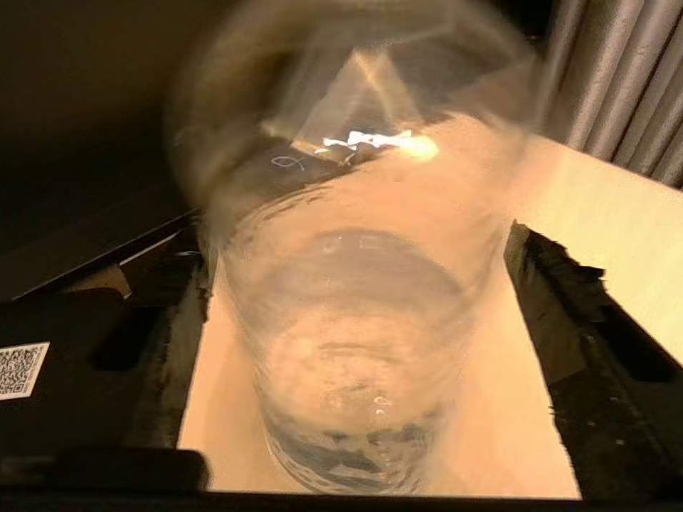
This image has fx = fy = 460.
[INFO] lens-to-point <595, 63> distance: 57 centimetres
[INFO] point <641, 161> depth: 60 centimetres
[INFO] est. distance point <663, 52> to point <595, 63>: 7 centimetres
